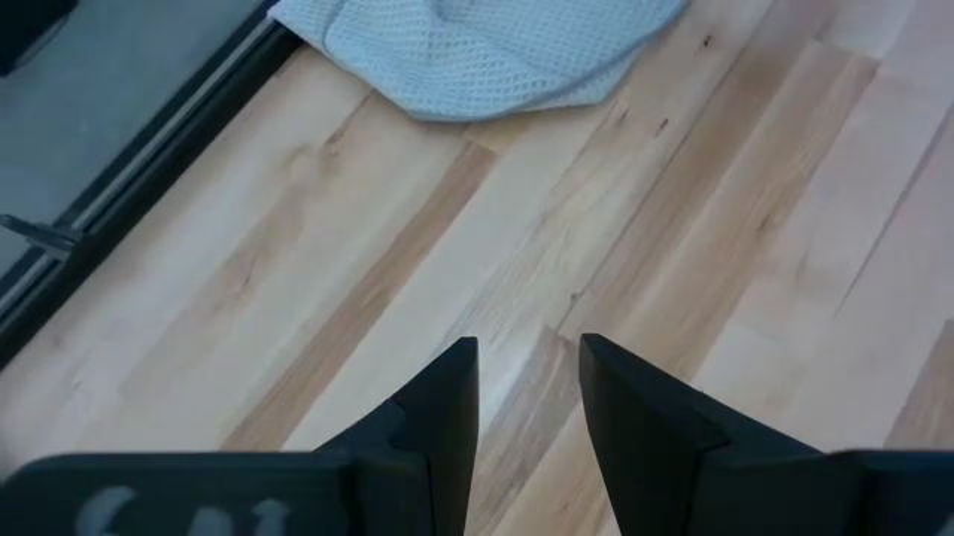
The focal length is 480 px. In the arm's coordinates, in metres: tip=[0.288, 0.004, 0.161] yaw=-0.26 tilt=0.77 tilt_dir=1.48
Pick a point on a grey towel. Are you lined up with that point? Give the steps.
Grey towel: at (477, 52)
Where the gripper would land if it went straight down: (551, 430)
Gap right in the picture ≈ -0.039 m
Gap up in the picture ≈ 0.271 m
Picture right, in the arm's axes = (cos(yaw), sin(yaw)) = (cos(-0.26), sin(-0.26)) = (0.966, -0.257)
Picture up, in the arm's axes = (-sin(yaw), cos(yaw)) = (0.257, 0.966)
Move = gap right × picture right + gap up × picture up = -0.039 × (0.966, -0.257) + 0.271 × (0.257, 0.966) = (0.032, 0.272) m
New position = tip + move = (0.288, 0.004) + (0.032, 0.272) = (0.320, 0.276) m
Length of the move = √(0.032² + 0.272²) = 0.274 m
Lined up (within 0.02 m)? 0.274 ≥ 0.02, so no
